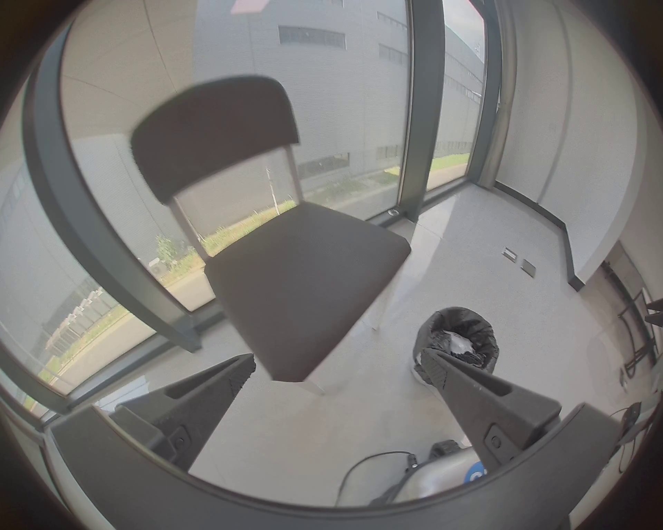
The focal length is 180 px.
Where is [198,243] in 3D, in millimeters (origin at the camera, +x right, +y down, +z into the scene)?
(-327, -55, 376)

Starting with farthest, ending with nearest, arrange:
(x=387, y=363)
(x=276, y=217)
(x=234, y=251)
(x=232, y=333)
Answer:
(x=232, y=333) > (x=387, y=363) > (x=276, y=217) > (x=234, y=251)

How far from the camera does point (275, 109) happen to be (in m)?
0.336

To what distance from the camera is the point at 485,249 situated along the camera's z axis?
37.68 inches

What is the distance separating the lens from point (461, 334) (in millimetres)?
458

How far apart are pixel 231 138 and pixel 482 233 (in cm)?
155.5

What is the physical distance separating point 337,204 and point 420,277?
569 millimetres

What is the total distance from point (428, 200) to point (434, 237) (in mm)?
445

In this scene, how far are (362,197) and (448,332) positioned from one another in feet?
2.635

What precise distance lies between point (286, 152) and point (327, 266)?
1.197ft

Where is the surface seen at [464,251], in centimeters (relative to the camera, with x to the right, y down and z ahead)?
(83.7, -9.3, 95.8)

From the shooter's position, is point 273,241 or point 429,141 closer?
point 273,241

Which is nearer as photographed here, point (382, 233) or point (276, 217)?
point (382, 233)

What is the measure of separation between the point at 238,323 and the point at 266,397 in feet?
1.512

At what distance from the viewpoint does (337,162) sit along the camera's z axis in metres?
0.749

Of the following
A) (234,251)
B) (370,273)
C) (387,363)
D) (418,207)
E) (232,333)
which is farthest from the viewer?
(418,207)

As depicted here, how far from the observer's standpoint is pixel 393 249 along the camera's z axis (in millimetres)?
363

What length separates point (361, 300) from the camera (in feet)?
0.949

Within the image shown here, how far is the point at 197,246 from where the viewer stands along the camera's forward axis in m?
0.380

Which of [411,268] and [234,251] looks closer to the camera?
[234,251]

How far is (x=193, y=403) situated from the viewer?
0.045 meters

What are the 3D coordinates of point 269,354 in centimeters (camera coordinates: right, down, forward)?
(-9.1, 13.0, 23.9)

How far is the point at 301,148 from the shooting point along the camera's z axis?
0.620 m
